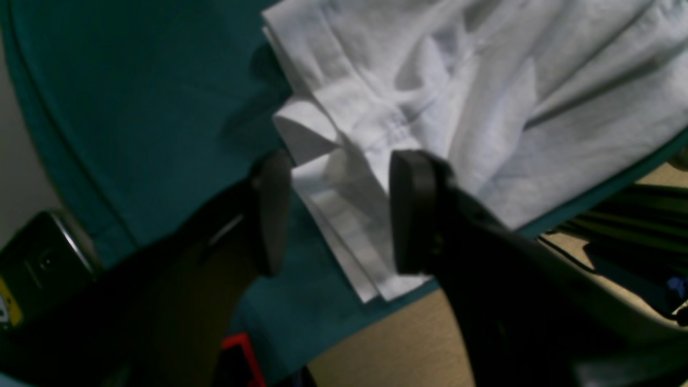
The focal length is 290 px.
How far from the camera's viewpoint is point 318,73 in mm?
174

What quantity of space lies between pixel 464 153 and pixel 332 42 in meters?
0.105

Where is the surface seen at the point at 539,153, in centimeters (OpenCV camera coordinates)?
(12.6, -2.8, 19.3)

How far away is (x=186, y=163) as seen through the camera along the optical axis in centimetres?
21.5

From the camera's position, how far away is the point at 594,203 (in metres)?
0.201

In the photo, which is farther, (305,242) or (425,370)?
(425,370)

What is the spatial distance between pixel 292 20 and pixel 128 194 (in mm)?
178

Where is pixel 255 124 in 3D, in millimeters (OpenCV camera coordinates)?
(-68, -51, 209)

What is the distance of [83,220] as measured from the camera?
0.225m

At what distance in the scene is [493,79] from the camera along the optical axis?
18.0cm

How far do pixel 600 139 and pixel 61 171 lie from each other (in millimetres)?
389

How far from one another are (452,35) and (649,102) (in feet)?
0.445

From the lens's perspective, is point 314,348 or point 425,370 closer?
point 314,348

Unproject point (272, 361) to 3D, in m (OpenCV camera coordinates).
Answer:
(-0.060, 0.129, 0.228)

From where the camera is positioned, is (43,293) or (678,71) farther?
(43,293)

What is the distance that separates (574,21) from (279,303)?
269 millimetres

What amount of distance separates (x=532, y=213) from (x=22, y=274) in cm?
39.3

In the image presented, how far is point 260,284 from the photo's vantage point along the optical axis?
0.222 metres

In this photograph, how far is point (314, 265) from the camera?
21.7 cm

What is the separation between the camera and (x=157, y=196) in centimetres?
21.9

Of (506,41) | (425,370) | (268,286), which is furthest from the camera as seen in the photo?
(425,370)

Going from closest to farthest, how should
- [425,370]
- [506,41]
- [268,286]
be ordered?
[506,41], [268,286], [425,370]

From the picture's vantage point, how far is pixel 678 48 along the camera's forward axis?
175mm
